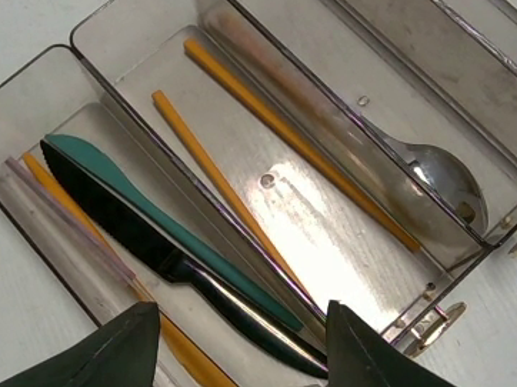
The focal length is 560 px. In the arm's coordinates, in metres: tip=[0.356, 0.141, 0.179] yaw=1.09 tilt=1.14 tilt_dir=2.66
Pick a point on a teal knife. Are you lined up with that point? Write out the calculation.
Teal knife: pixel (82, 153)
Where the gripper would land, going straight down: (251, 360)
Offset right in the image ~ -0.102 m
Offset up in the image ~ 0.119 m
Image right, in the arm's axes = (cos(yaw), sin(yaw)) = (cos(1.09), sin(1.09)) = (0.462, 0.887)
Image up, in the arm's axes = (-sin(yaw), cos(yaw)) = (-0.887, 0.462)
Move = offset right * image right + offset up * image up = -0.102 * (0.462, 0.887) + 0.119 * (-0.887, 0.462) = (-0.153, -0.035) m
Target = tip + move = (0.356, 0.141) + (-0.153, -0.035) = (0.203, 0.106) m
Length of the move = sqrt((-0.153)**2 + (-0.035)**2) = 0.157 m
Lined up (within 0.02 m)? 0.157 >= 0.02, so no
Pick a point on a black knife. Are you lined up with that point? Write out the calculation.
Black knife: pixel (123, 222)
Where the gripper would land, going straight down: (251, 360)
Offset right in the image ~ -0.074 m
Offset up in the image ~ 0.077 m
Image right, in the arm's axes = (cos(yaw), sin(yaw)) = (cos(1.09), sin(1.09)) = (0.462, 0.887)
Image up, in the arm's axes = (-sin(yaw), cos(yaw)) = (-0.887, 0.462)
Move = offset right * image right + offset up * image up = -0.074 * (0.462, 0.887) + 0.077 * (-0.887, 0.462) = (-0.102, -0.030) m
Target = tip + move = (0.356, 0.141) + (-0.102, -0.030) = (0.254, 0.111) m
Length of the move = sqrt((-0.102)**2 + (-0.030)**2) = 0.106 m
Lined up (within 0.02 m)? 0.106 >= 0.02, so no
